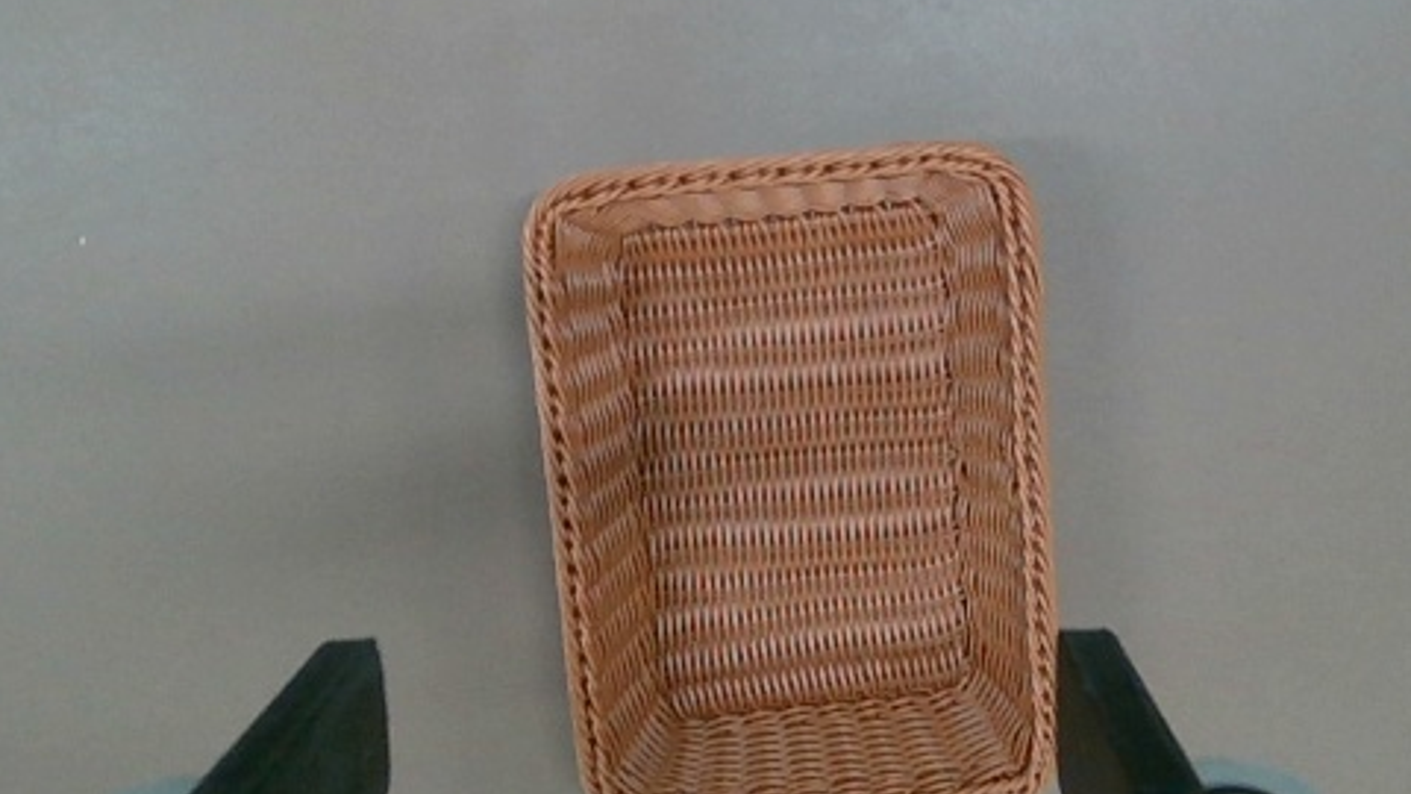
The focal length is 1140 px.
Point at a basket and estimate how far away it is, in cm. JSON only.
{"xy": [786, 345], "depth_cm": 60.3}
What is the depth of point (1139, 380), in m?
0.605
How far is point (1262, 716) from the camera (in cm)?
62.6
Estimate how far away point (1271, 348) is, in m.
0.602
